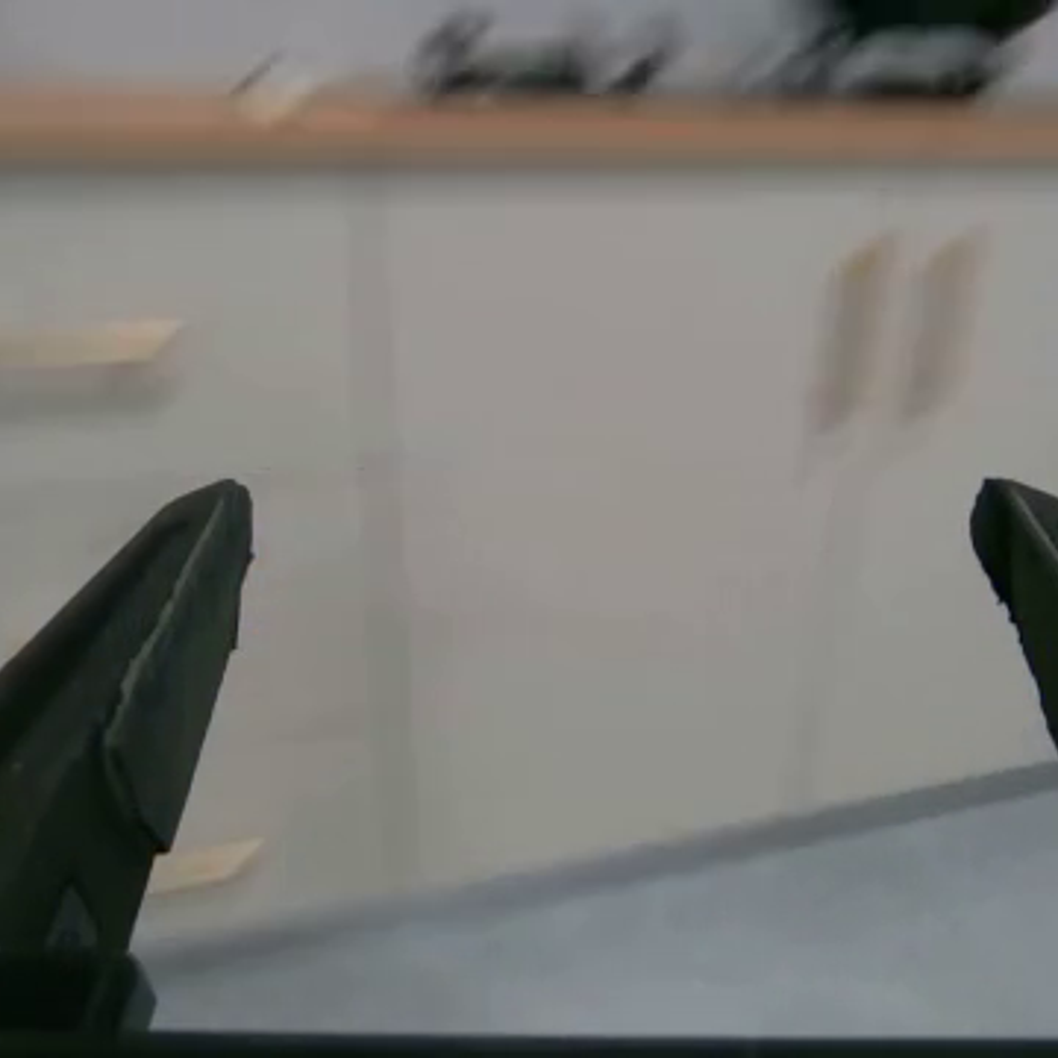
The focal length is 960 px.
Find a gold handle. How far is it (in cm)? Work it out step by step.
Position in the image: (947, 283)
Edge pixels: (926, 416), (957, 239)
Apparent size = √((957 − 926)² + (416 − 239)²) = 180 px
Actual size ≈ 15.7 cm
Distance = focal length × actual size / apparent size = 960 × 15.7 / 180 = 83.7 cm
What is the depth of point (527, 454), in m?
0.764
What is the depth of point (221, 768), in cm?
81.6
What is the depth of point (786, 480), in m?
0.860
